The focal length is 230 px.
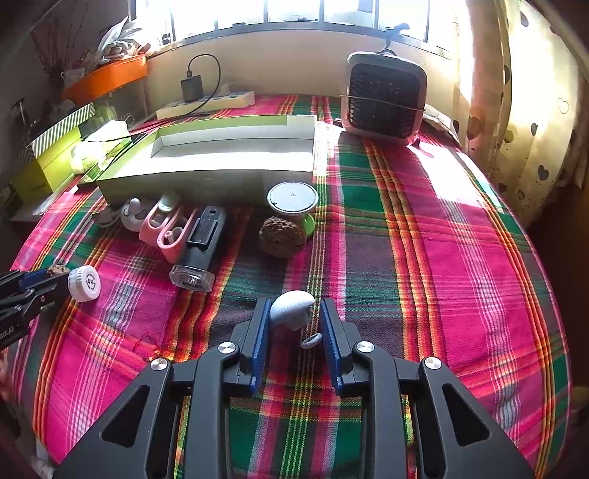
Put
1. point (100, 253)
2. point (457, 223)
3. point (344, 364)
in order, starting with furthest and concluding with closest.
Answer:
point (457, 223), point (100, 253), point (344, 364)

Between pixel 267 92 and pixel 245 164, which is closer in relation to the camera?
pixel 245 164

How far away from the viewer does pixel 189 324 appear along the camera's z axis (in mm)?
121

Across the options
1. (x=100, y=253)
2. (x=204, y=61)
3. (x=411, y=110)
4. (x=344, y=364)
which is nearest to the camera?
(x=344, y=364)

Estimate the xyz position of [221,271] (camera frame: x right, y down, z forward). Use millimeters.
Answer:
(-48, 16, 148)

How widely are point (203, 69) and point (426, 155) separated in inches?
23.51

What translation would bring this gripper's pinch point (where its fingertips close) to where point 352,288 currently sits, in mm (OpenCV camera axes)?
(37, -10, 9)

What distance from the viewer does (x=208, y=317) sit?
0.125 metres

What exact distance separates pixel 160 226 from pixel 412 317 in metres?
0.187

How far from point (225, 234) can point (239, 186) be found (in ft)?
0.141

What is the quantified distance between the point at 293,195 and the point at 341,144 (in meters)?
0.175

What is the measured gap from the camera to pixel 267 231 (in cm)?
13.9

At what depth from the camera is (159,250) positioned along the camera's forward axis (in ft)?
0.525

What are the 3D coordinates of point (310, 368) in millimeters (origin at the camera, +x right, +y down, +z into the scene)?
(10, 64, 107)

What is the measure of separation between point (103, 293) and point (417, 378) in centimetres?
20.7

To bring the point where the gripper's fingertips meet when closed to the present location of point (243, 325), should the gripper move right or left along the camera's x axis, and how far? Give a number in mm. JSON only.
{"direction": "left", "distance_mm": 23}

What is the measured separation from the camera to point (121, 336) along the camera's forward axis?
11.2 cm

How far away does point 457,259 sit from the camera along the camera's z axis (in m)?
0.151

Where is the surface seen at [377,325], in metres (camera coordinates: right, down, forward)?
(0.050, 0.046, 0.121)

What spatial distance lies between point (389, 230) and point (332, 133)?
204mm

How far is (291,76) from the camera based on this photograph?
0.467 meters

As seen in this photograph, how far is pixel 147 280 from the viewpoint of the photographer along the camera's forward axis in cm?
14.1

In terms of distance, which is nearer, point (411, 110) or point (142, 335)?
point (142, 335)

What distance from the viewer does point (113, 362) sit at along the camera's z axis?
0.322ft

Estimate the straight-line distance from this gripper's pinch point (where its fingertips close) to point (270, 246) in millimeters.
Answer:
42

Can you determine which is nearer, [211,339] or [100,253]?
[211,339]

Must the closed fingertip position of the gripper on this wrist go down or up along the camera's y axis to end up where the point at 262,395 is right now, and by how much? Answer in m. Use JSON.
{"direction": "down", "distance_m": 0.039}
